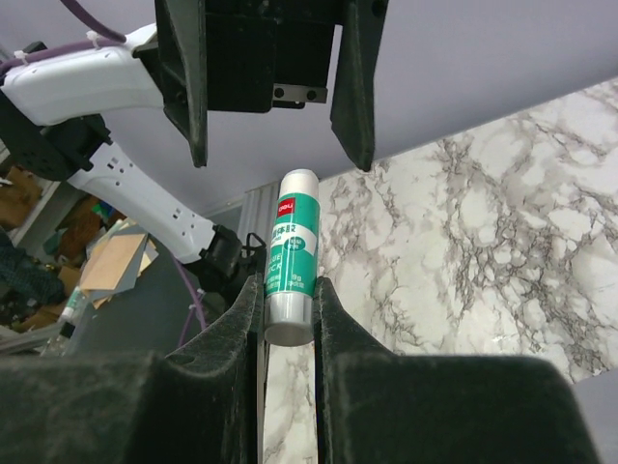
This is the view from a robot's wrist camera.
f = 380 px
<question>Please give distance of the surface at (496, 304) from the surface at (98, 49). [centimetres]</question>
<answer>That's roughly 51.6 cm.</answer>
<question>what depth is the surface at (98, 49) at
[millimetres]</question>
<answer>The surface at (98, 49) sits about 335 mm away.</answer>
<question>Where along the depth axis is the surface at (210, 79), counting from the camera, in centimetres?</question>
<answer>Around 21.0 cm.</answer>
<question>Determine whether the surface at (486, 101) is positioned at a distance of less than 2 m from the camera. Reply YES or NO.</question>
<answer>YES</answer>
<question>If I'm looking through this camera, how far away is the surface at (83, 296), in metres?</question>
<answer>Looks like 0.918 m.</answer>
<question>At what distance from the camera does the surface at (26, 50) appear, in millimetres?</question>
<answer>388 mm from the camera.</answer>
